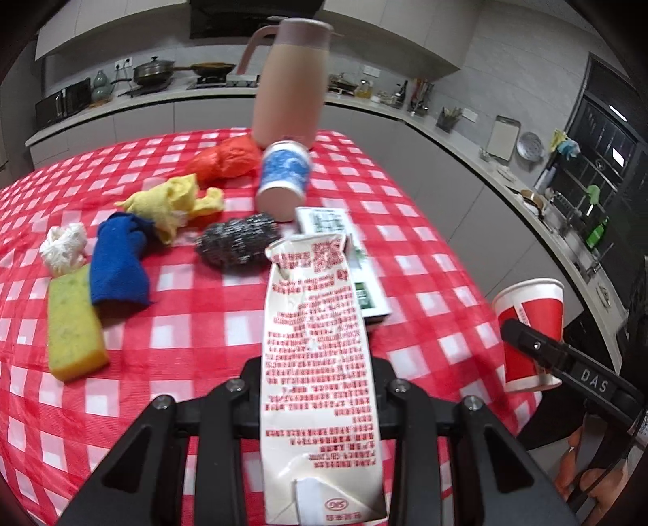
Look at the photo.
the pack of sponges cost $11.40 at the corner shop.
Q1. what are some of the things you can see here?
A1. pink pitcher, paper cups, yellow sponge, cloths, crumpled bags, white carton

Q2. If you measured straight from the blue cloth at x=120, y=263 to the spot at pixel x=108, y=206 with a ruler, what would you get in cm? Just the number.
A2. 17.1

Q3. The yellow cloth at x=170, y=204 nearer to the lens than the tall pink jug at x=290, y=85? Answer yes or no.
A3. yes

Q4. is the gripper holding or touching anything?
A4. it looks like it has a white carton with red printing between its jaws.

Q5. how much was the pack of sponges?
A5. $11.40

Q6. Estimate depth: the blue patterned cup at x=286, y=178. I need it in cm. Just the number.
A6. 24.3

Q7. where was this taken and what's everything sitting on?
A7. it's a kitchen, with the things on a table covered in a red and white checkered cloth.

